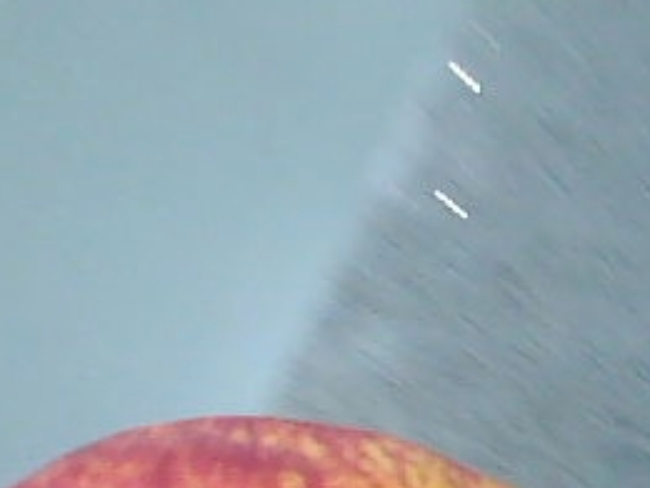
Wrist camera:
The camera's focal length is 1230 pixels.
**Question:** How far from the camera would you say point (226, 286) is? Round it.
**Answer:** 1.6 metres

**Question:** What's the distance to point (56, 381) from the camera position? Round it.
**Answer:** 1.5 metres

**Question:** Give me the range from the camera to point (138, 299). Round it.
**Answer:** 1.6 metres

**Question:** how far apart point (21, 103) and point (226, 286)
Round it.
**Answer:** 0.5 metres

